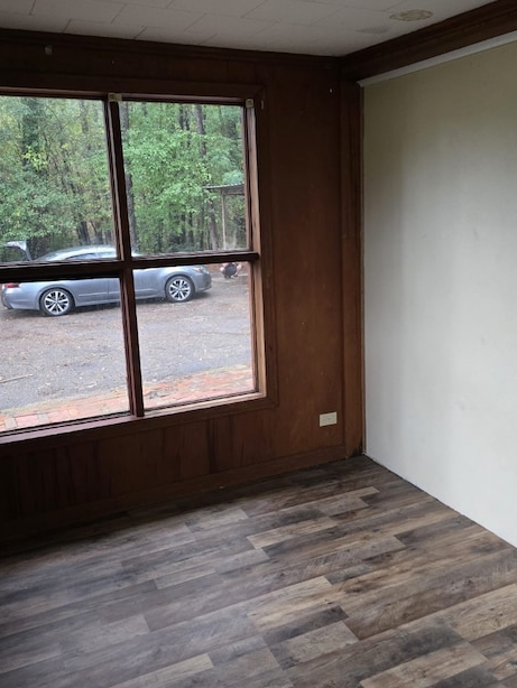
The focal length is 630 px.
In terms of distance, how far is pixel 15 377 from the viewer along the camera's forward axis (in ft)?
10.9

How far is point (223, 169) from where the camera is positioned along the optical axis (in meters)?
3.58

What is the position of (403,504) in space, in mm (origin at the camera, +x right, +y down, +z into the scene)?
(820, 908, 3527)

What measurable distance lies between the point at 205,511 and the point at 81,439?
79cm

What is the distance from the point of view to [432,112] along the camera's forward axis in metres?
3.23

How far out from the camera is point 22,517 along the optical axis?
11.2 ft

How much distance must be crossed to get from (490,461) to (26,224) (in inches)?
104

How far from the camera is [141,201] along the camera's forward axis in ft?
11.2

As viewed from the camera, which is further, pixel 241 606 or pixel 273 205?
pixel 273 205

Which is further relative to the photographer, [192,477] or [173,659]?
[192,477]

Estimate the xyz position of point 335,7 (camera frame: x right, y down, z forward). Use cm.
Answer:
(33, -145, 262)

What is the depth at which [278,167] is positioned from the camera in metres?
3.65

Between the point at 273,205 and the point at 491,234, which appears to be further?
the point at 273,205

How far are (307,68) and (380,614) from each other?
2925mm

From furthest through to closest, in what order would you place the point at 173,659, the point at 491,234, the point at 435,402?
1. the point at 435,402
2. the point at 491,234
3. the point at 173,659

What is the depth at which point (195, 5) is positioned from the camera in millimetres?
2595

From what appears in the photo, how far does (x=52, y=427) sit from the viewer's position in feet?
11.3

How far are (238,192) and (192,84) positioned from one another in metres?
0.64

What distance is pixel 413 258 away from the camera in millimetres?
3522

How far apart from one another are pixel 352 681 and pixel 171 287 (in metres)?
2.17

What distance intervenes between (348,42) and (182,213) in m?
1.28

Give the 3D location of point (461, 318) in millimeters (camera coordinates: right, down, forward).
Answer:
(1071, -134, 3242)

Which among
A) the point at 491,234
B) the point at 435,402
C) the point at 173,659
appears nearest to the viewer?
the point at 173,659
